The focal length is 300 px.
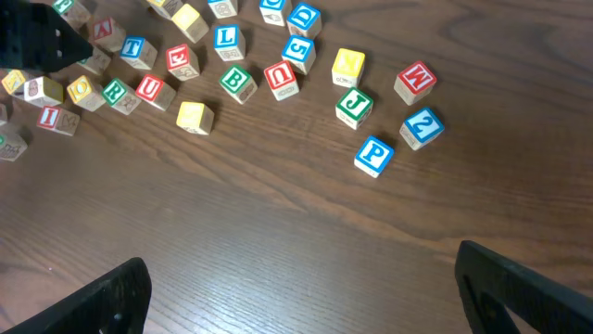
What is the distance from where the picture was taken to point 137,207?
1.231ft

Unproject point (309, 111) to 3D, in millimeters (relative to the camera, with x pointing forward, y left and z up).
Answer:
(363, -19, 65)

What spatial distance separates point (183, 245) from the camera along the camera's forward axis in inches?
13.97

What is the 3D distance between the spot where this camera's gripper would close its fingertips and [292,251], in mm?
245

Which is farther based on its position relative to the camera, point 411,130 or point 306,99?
point 306,99

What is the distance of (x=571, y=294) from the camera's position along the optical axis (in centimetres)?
6.2

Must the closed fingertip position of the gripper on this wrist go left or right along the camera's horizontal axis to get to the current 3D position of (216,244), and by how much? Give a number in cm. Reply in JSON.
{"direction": "left", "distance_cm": 8.9}

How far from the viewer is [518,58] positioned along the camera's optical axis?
0.334m

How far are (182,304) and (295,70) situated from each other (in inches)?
12.03

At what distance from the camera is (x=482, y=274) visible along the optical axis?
8.2 centimetres

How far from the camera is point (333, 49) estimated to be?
1.228 ft

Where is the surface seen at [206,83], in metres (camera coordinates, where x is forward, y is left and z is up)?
(0.395, 0.115, 0.107)

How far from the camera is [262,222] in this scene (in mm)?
345

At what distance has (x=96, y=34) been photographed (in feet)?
1.330

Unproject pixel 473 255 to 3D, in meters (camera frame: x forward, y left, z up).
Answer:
(0.086, -0.052, -0.026)

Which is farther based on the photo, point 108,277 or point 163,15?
point 163,15

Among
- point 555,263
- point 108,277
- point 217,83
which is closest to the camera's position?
point 108,277

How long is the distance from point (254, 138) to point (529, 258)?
0.315 metres

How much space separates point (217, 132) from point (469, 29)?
1.069 ft

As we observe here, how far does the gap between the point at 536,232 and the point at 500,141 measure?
0.319ft

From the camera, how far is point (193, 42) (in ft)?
1.345

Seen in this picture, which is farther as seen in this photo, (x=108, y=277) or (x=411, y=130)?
(x=411, y=130)

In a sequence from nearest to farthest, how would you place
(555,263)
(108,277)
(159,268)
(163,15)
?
(108,277), (555,263), (159,268), (163,15)

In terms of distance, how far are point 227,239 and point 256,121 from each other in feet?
0.478

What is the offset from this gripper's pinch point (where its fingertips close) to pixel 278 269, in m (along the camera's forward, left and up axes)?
(0.236, 0.016, -0.079)

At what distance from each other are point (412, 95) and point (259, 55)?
0.197 meters

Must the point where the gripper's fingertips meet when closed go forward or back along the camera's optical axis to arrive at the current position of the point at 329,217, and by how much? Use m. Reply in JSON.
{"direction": "forward", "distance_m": 0.238}
